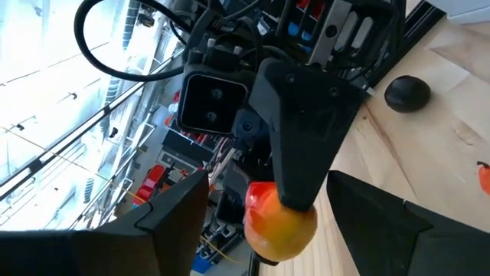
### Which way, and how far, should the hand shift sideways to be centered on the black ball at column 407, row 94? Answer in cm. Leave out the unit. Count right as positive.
22.6

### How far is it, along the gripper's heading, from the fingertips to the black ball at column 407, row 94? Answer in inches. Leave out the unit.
10.6

